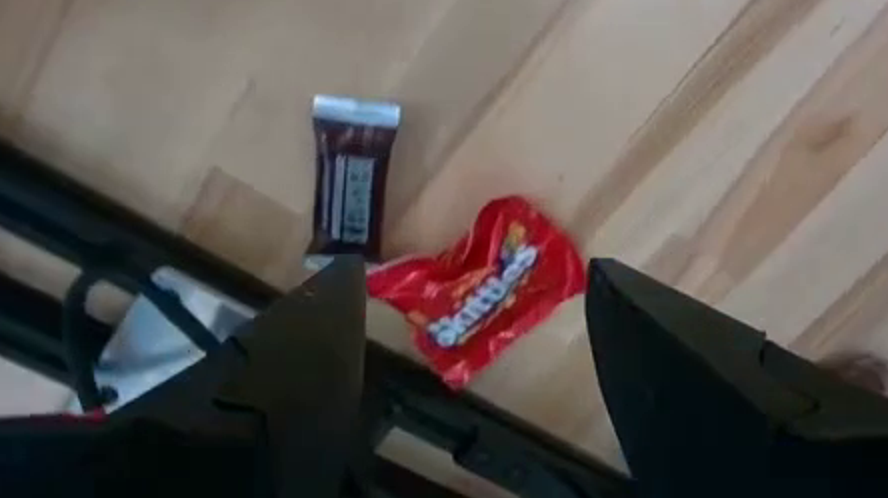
Q1. What's the spacing between the jaw tips and the red candy located at column 475, row 295? Round it.
A1. 15 centimetres

Q2. How far is the dark brown candy bar located at column 355, row 125 from the end effector fingertips? Round it.
A2. 13 centimetres

